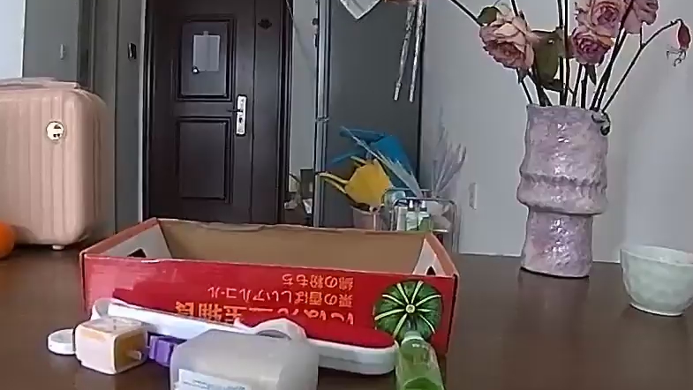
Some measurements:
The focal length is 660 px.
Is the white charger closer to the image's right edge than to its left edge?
No.
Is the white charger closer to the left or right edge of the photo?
Left.
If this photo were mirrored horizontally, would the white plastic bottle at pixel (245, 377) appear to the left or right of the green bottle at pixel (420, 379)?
Right.
